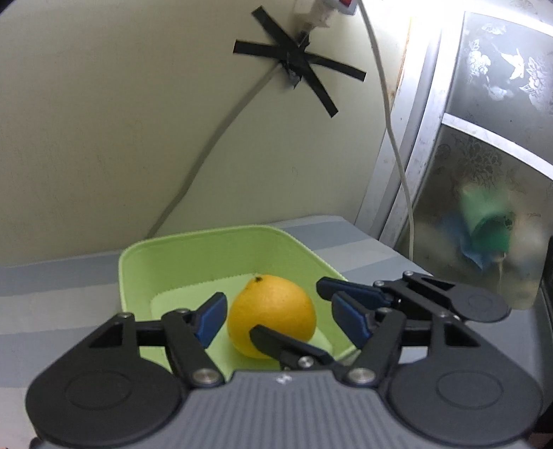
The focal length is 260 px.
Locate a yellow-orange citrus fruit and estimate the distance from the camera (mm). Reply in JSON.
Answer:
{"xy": [272, 313], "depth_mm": 156}

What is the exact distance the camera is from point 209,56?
0.248 meters

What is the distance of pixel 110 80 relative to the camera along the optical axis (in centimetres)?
20.2

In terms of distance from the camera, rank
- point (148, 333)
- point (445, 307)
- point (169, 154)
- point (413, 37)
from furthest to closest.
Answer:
point (413, 37), point (169, 154), point (445, 307), point (148, 333)

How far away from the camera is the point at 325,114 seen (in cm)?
37.9

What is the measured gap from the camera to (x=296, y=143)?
0.378 metres

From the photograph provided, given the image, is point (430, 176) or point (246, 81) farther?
point (430, 176)

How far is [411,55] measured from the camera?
15.14 inches

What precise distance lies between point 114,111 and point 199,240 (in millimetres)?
169

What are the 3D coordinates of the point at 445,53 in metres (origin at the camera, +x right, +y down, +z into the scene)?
(0.328, -0.346, 0.355)

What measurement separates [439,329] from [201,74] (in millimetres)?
311

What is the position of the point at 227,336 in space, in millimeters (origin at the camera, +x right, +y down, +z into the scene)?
(-41, 93, 203)

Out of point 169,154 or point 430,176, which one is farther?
point 430,176

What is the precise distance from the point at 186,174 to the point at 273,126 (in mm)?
132

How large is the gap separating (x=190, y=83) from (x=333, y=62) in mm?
213

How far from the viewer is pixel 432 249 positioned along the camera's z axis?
0.484 metres

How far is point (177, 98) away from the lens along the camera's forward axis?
25.5 centimetres

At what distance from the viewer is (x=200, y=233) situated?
0.811 ft

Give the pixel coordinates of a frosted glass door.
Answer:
(489,170)

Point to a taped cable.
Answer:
[298, 70]

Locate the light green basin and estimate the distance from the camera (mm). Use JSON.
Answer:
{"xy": [192, 262], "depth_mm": 249}
